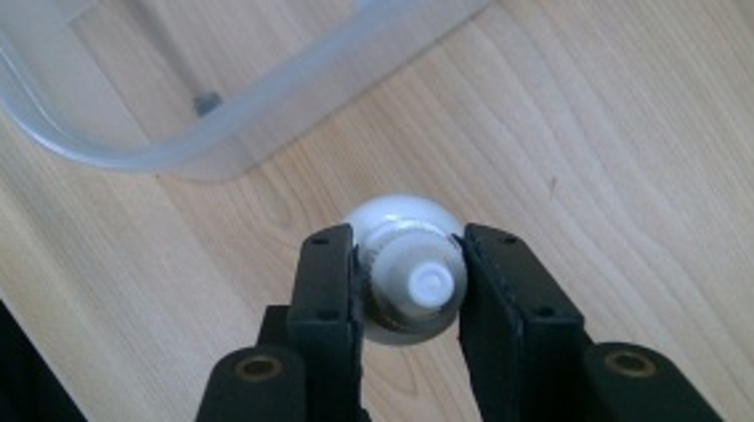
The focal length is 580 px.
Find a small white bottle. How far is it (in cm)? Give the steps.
Pixel: (404, 229)
Edges: (364, 276), (461, 258)
Size in the image = sqrt((461 - 364)**2 + (276 - 258)**2) = 99 px
Physical size ~ 1.6 cm
Depth = focal length * physical size / size in the image = 580 * 1.6 / 99 = 9.4 cm
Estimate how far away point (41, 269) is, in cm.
23.9
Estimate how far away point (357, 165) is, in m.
0.246
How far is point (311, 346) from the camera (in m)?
0.075
